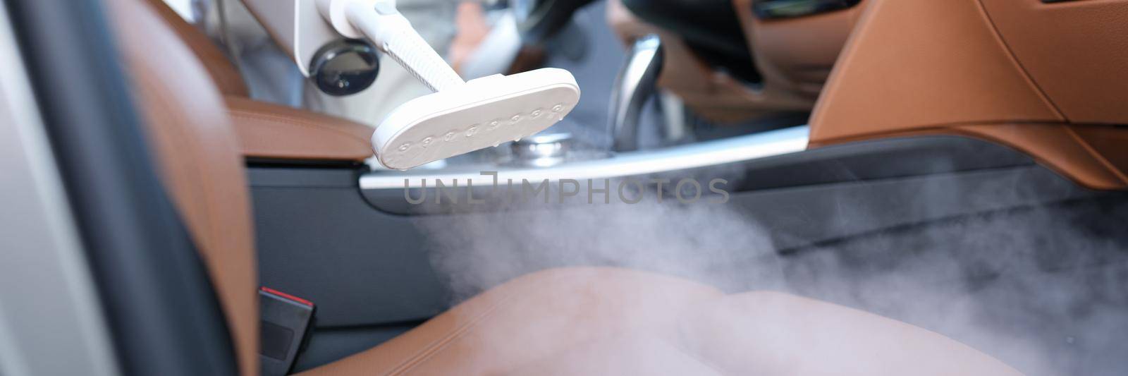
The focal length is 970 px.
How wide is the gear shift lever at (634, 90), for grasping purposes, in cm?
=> 4.2 centimeters
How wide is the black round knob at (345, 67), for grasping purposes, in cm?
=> 5.5 centimeters
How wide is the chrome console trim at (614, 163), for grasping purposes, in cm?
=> 1.7 centimeters
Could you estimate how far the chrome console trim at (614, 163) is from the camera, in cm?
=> 82.1 centimeters
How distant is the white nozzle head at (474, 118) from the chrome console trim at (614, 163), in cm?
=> 26.5 centimeters
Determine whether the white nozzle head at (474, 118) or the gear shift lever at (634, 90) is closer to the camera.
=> the white nozzle head
